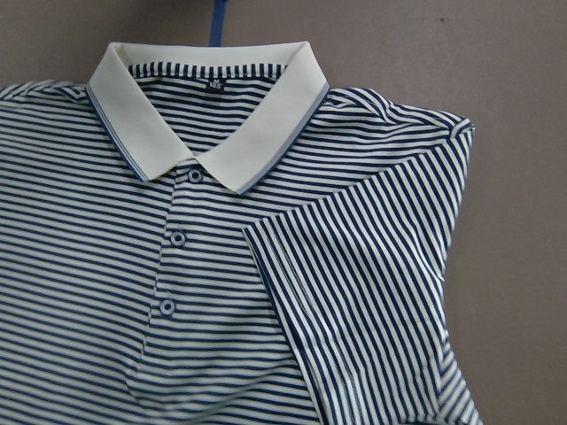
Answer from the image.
Relative to the camera, pixel (521, 51) sits at a depth of 332 mm.
Looking through the camera, pixel (256, 133) is about 317 mm away.
From where the picture was taken, pixel (164, 77) is about 326 mm away.
The camera sees pixel (347, 60) at a depth of 336 mm.
